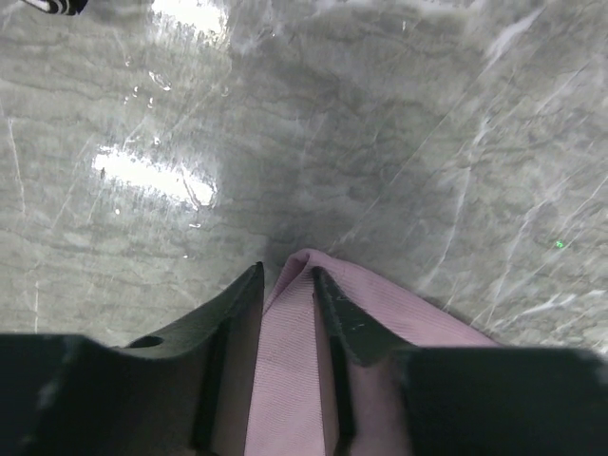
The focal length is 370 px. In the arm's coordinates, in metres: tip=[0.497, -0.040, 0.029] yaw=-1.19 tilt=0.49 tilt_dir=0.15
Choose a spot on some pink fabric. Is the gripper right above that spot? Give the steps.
Pink fabric: pixel (286, 427)
Going straight down, the gripper lands at: (285, 260)
Gap right in the picture ≈ 0.000 m
Gap up in the picture ≈ -0.110 m
Picture right, in the arm's axes = (cos(yaw), sin(yaw)) = (cos(-1.19), sin(-1.19)) = (0.372, -0.928)
Picture up, in the arm's axes = (-sin(yaw), cos(yaw)) = (0.928, 0.372)
Move = gap right × picture right + gap up × picture up = 0.000 × (0.372, -0.928) + (-0.110) × (0.928, 0.372) = (-0.102, -0.041) m
New position = tip + move = (0.497, -0.040) + (-0.102, -0.041) = (0.395, -0.081) m
Length of the move = √((-0.102)² + (-0.041)²) = 0.110 m
Lined up (within 0.02 m)? 0.110 ≥ 0.02, so no
